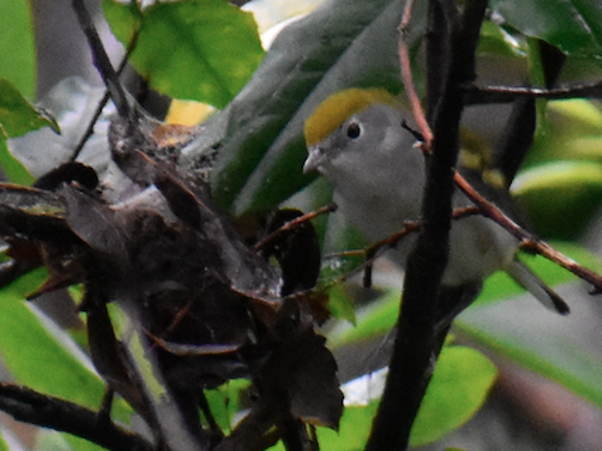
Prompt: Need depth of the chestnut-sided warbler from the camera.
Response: 60.9 centimetres

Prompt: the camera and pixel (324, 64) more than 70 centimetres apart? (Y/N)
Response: N

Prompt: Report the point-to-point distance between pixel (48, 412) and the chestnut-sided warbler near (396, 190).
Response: 19.8 centimetres

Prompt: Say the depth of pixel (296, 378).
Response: 43.9 centimetres

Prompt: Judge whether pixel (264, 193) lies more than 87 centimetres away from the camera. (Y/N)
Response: N

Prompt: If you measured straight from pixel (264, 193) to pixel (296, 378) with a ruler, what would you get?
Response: 5.2 centimetres

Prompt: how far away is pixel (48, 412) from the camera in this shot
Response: 44.2 centimetres

